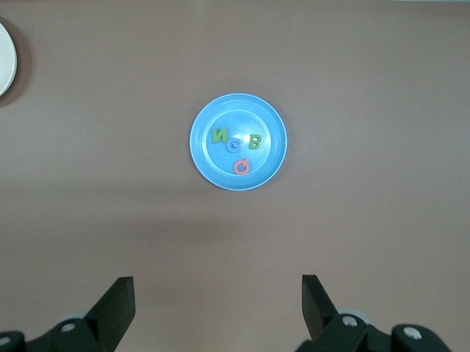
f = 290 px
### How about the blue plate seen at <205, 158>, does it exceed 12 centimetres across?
Yes

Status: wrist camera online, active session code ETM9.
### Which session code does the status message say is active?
ETM9

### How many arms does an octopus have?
Eight arms

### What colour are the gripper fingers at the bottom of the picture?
The gripper fingers are black.

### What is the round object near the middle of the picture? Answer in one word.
Plate

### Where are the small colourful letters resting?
The letters are on the round dish near the middle.

